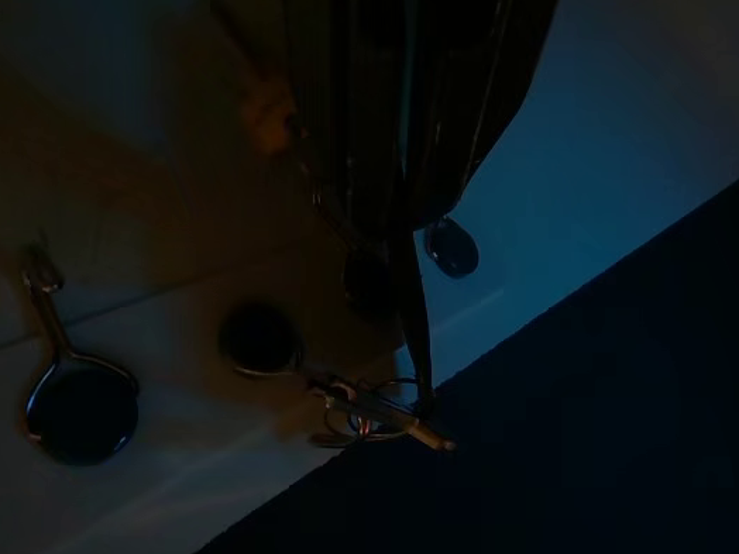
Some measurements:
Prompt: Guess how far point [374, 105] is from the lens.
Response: Approximately 7.3 centimeters.

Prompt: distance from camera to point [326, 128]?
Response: Approximately 7.7 centimeters.

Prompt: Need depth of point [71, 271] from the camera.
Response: Approximately 10.7 centimeters.

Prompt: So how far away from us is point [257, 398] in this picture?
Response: Approximately 11.7 centimeters.

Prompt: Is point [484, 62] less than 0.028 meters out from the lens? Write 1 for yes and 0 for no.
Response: 0

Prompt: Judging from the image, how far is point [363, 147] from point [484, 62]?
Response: Approximately 1.9 centimeters.

